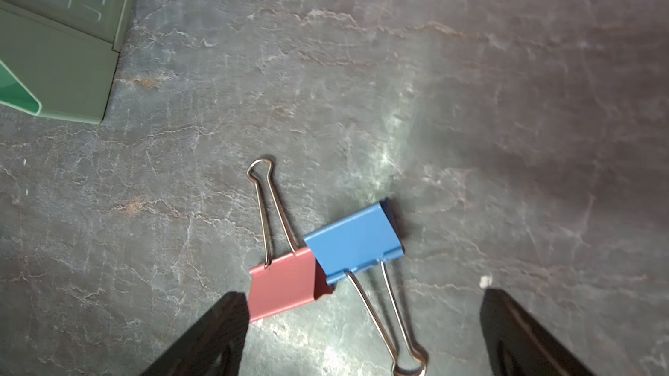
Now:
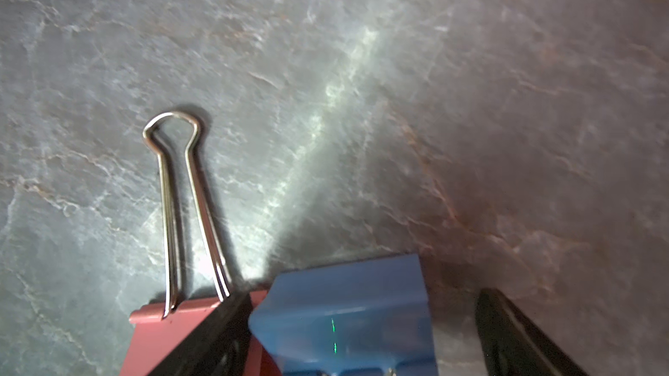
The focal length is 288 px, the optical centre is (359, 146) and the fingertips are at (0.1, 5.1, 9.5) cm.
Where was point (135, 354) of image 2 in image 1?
[254, 291]
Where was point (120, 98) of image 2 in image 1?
[234, 159]
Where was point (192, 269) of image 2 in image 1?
[277, 239]
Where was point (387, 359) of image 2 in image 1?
[378, 254]
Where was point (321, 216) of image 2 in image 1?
[335, 191]
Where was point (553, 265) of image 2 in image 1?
[461, 185]
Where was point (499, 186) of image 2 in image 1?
[420, 150]
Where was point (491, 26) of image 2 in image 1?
[394, 74]
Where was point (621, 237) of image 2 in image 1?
[492, 158]
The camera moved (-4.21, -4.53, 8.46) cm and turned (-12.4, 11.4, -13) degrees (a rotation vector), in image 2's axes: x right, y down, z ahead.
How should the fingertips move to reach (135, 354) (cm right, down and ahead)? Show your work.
Match in image 1: (254, 291)
Lens distortion: small
With the camera's turn undone = (254, 291) rotated by (12.4, -11.4, 13) degrees = (169, 197)
Parallax in y = 197 - 354 = -157 px
Pixels from centre = 197 - 146 = 51 px
Depth = (focal length · move down - pixels from centre · move ahead) / parallax = (288 · (-4.53) - 51 · 8.46) / (-157) = (-1304.64 - 431.46) / (-157) = -1736.1 / (-157) = 11.1 cm
Right of the camera ≈ -8.7 cm
Down from the camera ≈ 7.5 cm
From the fingertips = (right, down, depth) - fingertips = (-8.7, 7.5, 11.1) - (0.1, 5.1, 9.5) = (-8.8, 2.4, 1.6) cm
Between the fingers? no
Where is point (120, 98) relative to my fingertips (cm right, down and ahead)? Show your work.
Match in image 1: (234, 159)
Lens distortion: small, but non-square pixels can throw off triangulation
Estimated depth ≈ 10.8 cm
Right of the camera = (x - centre x) · depth / focal length = (120 - 359) · 10.8 / 288 = -9.0 cm
Down from the camera = (y - centre y) · depth / focal length = (98 - 146) · 10.8 / 288 = -1.8 cm
From the fingertips = (right, down, depth) - fingertips = (-9.0, -1.8, 10.8) - (0.1, 5.1, 9.5) = (-9.1, -6.9, 1.3) cm
Between the fingers? no
